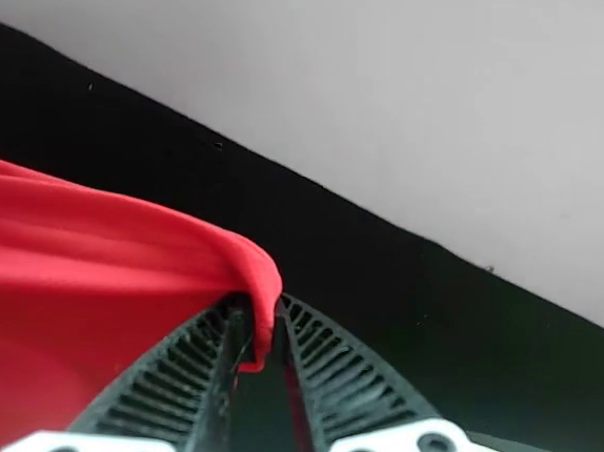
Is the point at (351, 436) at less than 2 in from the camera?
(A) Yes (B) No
(B)

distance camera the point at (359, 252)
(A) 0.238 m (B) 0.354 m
(B)

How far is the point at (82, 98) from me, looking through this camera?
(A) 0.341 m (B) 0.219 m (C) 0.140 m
(A)

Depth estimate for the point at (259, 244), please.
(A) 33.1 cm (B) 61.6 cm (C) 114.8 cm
(A)

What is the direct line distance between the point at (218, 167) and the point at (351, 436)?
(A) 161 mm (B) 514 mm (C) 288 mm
(C)

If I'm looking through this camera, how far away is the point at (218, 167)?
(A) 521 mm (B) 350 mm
(B)

